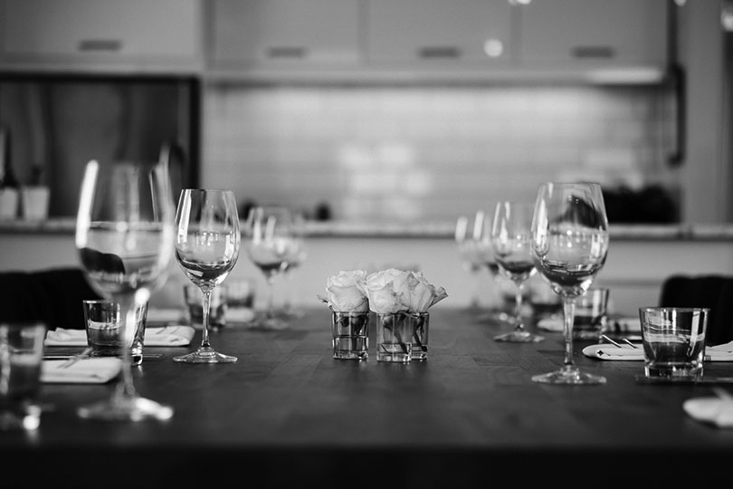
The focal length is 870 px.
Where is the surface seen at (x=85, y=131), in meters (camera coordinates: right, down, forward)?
(-1.38, -0.55, 4.30)

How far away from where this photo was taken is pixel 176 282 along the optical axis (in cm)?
282

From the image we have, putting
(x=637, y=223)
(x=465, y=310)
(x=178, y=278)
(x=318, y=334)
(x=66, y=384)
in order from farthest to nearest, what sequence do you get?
(x=637, y=223) → (x=178, y=278) → (x=465, y=310) → (x=318, y=334) → (x=66, y=384)

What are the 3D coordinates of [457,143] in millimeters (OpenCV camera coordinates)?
(494, -548, 4750)

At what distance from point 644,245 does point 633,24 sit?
162 cm

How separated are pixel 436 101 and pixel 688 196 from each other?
4.56ft

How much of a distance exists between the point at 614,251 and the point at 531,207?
1.79 metres

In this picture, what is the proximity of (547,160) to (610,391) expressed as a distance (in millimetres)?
3992

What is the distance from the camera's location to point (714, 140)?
431 cm

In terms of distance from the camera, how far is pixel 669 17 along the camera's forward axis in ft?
14.3

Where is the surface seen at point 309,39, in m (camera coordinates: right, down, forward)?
(-0.29, -1.02, 4.36)

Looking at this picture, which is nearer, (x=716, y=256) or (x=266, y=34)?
(x=716, y=256)

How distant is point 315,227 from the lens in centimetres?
317

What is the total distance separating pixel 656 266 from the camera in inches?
125

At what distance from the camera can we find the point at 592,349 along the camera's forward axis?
3.73 ft

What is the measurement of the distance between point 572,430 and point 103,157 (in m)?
3.97

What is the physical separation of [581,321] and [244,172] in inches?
139

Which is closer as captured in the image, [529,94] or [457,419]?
[457,419]

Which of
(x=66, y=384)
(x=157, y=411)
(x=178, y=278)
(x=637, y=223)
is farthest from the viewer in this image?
(x=637, y=223)

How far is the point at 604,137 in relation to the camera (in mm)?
4715

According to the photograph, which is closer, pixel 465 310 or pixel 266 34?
pixel 465 310

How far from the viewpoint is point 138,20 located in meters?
4.26

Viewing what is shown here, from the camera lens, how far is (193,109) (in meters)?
4.31
